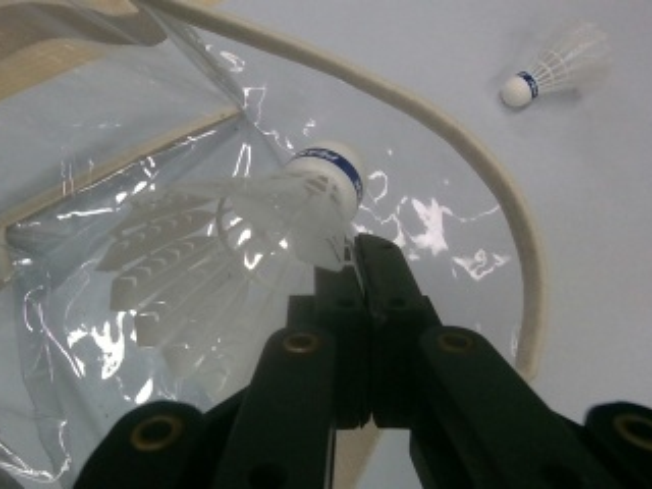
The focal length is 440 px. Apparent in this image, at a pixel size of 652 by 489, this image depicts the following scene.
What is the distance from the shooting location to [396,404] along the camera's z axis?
0.083 m

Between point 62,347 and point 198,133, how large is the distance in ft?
0.600

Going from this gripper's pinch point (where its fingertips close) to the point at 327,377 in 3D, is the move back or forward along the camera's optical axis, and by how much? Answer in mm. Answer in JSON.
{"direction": "back", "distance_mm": 48}

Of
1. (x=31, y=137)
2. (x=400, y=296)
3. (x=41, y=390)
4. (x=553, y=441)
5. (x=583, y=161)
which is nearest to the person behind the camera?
(x=553, y=441)

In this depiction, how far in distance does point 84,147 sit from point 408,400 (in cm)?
32.6

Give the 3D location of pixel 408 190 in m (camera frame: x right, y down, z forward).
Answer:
(0.068, -0.044, 0.367)

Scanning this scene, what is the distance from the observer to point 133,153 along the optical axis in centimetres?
32.7

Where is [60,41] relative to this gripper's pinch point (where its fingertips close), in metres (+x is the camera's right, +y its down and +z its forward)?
(-0.139, -0.109, 0.102)

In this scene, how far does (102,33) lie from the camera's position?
0.203 metres

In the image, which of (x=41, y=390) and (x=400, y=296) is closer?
(x=400, y=296)

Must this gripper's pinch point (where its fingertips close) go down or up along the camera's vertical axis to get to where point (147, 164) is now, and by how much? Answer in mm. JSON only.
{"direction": "up", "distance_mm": 68}

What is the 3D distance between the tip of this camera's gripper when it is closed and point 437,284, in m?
0.258

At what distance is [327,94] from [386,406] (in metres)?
0.326

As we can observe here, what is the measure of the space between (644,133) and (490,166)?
38.2 centimetres

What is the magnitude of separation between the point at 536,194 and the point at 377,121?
0.499 feet

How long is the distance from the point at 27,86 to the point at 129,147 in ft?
0.295

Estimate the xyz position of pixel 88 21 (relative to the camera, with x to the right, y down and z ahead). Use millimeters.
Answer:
(-108, -101, 195)

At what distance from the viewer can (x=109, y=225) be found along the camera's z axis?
1.039 ft

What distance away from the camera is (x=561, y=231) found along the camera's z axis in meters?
0.386

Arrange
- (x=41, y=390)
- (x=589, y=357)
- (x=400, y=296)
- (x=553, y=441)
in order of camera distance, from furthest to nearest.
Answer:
(x=589, y=357) > (x=41, y=390) > (x=400, y=296) > (x=553, y=441)

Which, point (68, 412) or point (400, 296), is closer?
point (400, 296)

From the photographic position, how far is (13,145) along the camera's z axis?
314 millimetres

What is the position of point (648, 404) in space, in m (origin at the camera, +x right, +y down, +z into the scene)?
(0.266, 0.132, 0.372)

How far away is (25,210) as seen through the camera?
1.005ft

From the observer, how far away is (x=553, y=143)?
40.1 cm

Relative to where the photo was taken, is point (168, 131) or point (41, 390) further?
point (168, 131)

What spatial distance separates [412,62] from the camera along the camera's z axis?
15.33 inches
